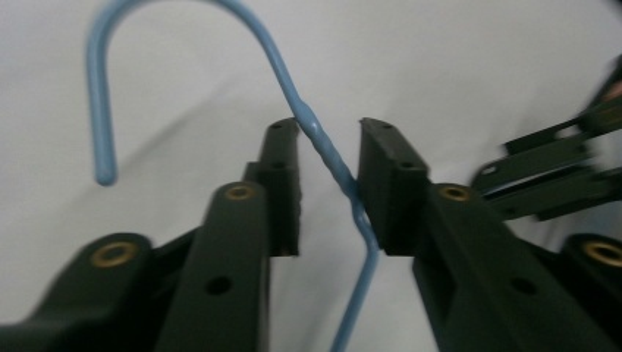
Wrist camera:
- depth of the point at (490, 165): 4.6 in.
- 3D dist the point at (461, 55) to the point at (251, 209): 7.7 in.
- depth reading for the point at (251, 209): 2.7 in.
